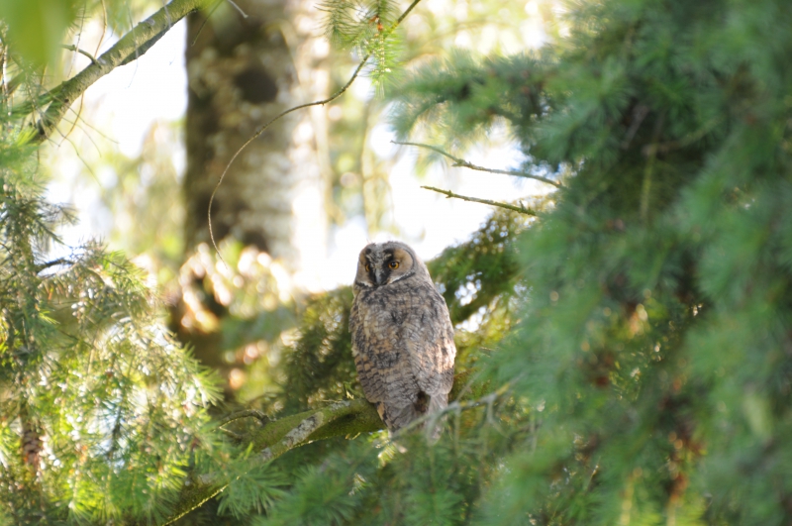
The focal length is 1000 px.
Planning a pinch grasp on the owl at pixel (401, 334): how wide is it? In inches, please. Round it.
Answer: 7 in
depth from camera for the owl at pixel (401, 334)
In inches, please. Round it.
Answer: 70 in
